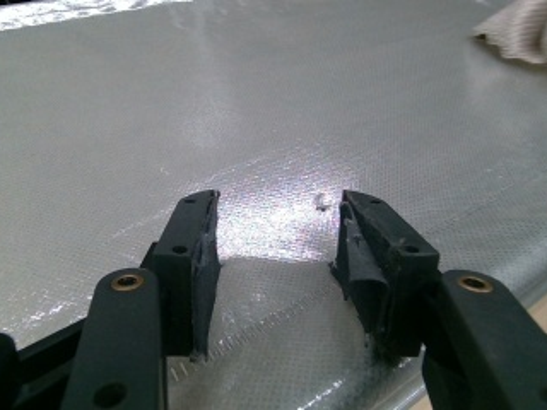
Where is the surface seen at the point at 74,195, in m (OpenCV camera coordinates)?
(-0.102, -0.005, 0.184)

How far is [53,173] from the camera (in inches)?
7.60

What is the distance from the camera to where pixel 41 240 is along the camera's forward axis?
0.163 m

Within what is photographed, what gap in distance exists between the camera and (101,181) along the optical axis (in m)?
0.193

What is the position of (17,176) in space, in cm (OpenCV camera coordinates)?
(-13.7, -1.5, 18.9)

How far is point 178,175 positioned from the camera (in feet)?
0.661

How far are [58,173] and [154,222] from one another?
0.067 m

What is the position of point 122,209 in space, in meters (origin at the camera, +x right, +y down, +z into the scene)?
(-0.076, 0.002, 0.180)

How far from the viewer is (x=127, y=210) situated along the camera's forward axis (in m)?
0.180

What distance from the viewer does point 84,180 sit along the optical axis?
192mm

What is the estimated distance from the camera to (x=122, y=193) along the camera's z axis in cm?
18.8

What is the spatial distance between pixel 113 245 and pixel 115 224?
13 mm

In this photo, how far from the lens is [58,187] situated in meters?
0.187

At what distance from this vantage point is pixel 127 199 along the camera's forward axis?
0.186m
